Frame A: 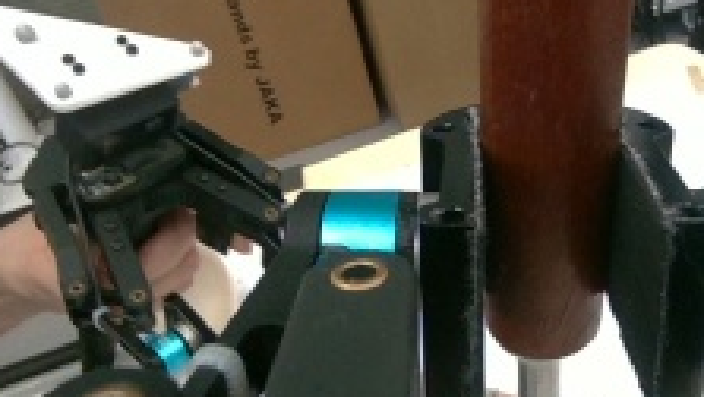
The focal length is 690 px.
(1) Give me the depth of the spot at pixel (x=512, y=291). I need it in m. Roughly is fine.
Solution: Close to 0.10m.
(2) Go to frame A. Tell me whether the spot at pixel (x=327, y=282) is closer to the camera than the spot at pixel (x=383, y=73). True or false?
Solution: true
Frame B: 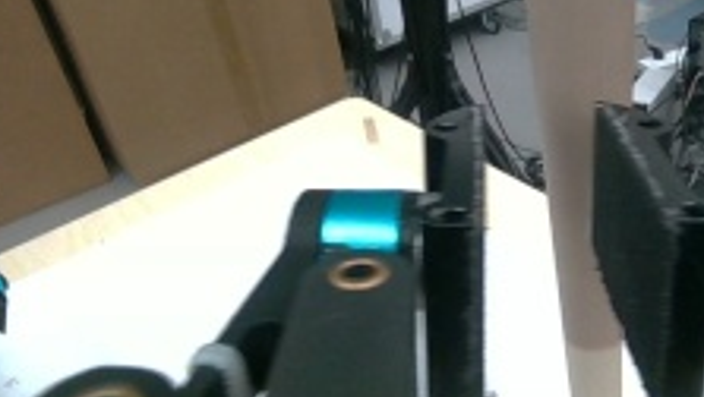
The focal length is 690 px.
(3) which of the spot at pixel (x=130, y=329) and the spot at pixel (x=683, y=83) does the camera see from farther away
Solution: the spot at pixel (x=683, y=83)
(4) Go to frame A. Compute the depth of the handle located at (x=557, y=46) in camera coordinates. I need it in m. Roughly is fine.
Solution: The camera is 0.08m from the handle located at (x=557, y=46).
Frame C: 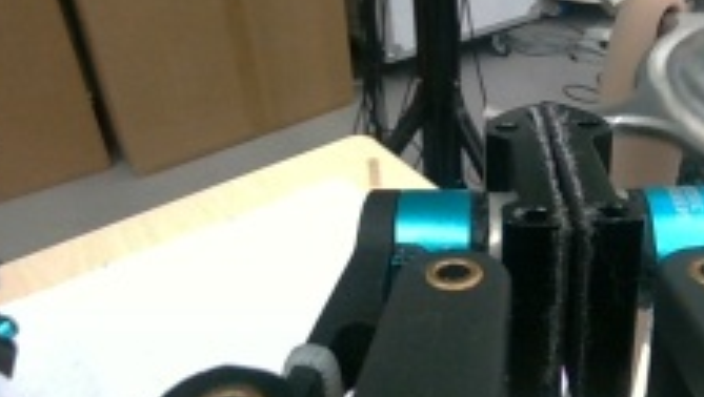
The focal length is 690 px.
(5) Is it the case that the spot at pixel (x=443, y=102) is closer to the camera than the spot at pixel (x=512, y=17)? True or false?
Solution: true
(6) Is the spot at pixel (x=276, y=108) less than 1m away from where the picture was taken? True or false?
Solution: false
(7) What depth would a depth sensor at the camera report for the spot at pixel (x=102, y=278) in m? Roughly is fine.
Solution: Around 0.72m.
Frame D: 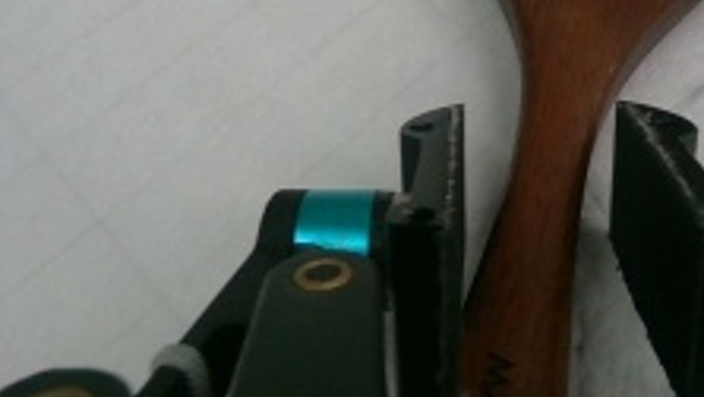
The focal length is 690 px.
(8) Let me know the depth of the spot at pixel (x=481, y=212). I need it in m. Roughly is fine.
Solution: About 0.11m.
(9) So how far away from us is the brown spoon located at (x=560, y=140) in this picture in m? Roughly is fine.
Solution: That's 0.10m.
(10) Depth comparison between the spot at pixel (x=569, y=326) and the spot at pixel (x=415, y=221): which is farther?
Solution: The spot at pixel (x=569, y=326).
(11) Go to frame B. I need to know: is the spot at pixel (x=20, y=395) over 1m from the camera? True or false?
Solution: false
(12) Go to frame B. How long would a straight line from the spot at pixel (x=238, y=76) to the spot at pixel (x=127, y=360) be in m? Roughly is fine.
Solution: It's about 1.69m.
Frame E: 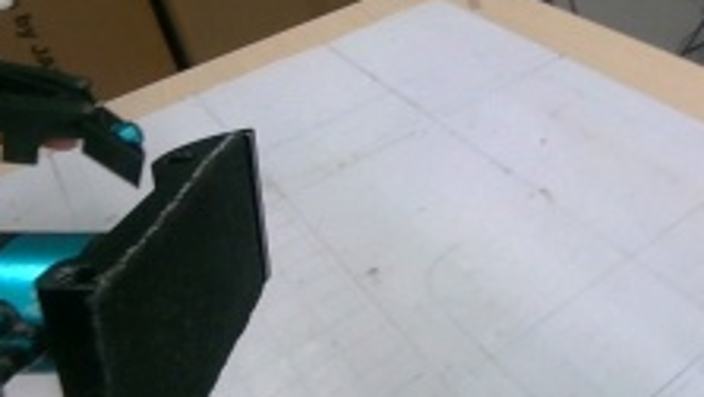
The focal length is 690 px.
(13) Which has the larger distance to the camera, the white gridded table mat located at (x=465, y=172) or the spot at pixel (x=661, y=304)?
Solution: Probably the white gridded table mat located at (x=465, y=172).
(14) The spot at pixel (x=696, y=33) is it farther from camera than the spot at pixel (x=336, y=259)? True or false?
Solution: true
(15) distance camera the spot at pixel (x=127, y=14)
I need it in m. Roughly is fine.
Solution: Somewhere near 1.99m.
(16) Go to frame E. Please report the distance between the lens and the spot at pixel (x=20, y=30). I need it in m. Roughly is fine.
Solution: 1.89m or so.
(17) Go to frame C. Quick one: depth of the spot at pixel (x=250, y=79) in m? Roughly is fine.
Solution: Estimated at 2.21m.
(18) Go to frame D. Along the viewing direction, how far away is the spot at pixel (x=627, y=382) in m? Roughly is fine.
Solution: The spot at pixel (x=627, y=382) sits about 0.10m away.
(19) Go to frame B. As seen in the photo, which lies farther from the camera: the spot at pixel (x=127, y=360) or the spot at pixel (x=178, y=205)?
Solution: That's the spot at pixel (x=178, y=205).
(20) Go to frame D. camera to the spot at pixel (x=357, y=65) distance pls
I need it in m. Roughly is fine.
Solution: The depth is 0.13m.
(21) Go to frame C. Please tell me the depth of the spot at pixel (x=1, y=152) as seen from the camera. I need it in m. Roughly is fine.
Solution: About 2.06m.
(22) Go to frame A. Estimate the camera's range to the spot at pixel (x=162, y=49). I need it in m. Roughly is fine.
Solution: Maybe 0.31m.
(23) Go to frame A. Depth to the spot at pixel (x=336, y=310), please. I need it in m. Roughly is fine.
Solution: Depth: 0.07m.
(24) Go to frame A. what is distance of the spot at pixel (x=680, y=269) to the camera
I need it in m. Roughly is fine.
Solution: Close to 0.07m.
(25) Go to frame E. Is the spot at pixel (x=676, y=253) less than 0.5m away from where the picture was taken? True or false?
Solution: true
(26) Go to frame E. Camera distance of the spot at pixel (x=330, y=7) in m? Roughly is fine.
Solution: The depth is 2.14m.
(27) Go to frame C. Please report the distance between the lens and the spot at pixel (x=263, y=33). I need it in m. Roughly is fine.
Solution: About 2.15m from the camera.
